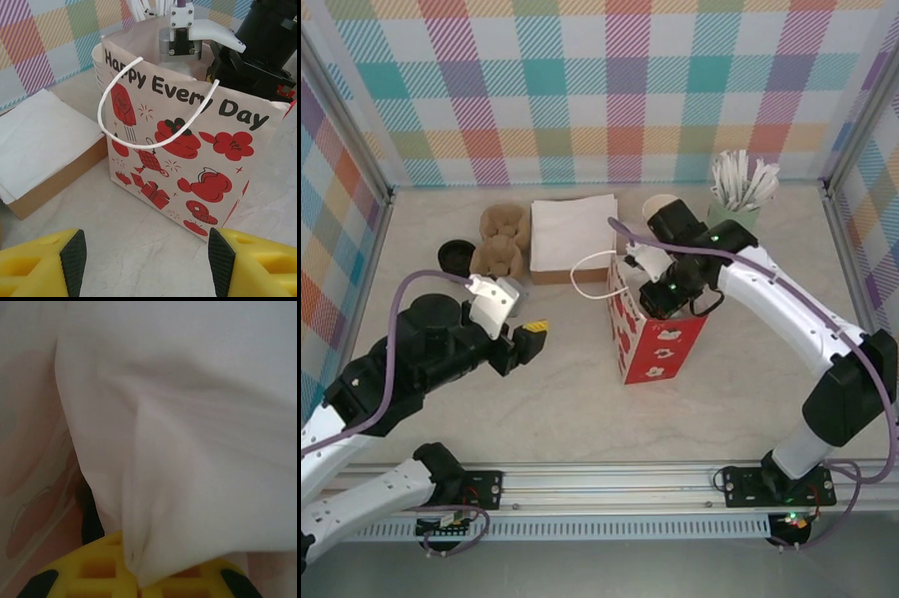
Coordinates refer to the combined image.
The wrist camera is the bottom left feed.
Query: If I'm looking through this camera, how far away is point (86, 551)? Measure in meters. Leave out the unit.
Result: 0.071
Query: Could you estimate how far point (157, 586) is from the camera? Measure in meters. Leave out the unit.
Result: 0.056
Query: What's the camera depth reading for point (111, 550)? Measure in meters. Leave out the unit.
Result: 0.073
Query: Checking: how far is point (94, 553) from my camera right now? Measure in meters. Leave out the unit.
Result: 0.071
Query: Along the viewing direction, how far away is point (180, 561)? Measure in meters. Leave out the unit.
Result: 0.055
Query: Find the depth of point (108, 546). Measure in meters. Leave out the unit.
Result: 0.075
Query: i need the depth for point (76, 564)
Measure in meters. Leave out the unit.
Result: 0.065
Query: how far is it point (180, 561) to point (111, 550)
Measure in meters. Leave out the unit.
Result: 0.026
